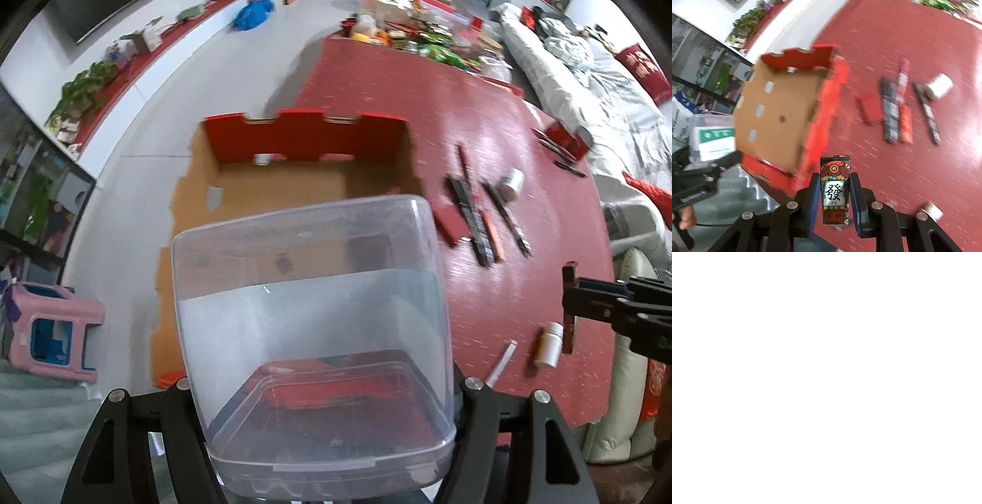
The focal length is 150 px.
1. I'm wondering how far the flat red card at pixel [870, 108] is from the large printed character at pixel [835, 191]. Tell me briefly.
212mm or so.
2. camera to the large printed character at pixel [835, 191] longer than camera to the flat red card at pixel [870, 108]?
no
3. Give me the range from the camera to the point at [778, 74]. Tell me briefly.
Approximately 425mm.
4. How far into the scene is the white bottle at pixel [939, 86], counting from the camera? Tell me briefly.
Roughly 217mm.
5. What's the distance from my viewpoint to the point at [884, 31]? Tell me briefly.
Somewhere near 328mm.
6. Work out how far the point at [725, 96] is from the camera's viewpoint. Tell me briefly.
I'd estimate 1245mm.
